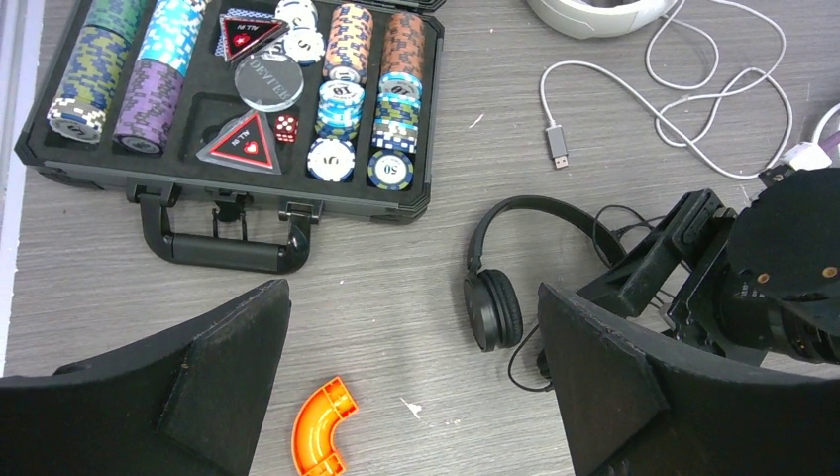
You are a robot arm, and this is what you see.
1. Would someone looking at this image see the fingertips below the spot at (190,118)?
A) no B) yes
B)
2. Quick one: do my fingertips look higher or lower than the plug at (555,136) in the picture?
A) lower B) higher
A)
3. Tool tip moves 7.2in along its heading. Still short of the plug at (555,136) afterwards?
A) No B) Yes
B)
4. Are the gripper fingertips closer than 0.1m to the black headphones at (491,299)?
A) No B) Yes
A)
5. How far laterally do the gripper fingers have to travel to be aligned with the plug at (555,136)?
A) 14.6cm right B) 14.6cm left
A)
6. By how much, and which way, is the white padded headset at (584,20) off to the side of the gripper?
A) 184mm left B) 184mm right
B)
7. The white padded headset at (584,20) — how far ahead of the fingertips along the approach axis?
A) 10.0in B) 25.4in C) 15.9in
C)
